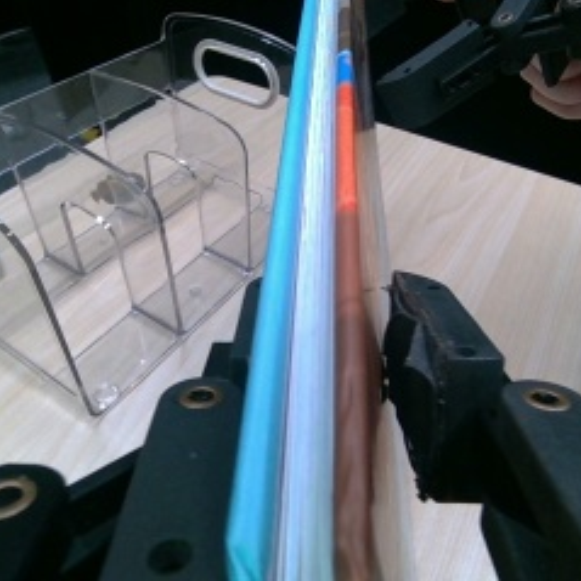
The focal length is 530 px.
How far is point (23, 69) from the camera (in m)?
2.237
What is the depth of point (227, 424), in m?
0.069
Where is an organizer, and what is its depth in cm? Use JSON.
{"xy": [59, 268], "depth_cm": 40.7}
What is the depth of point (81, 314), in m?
0.379
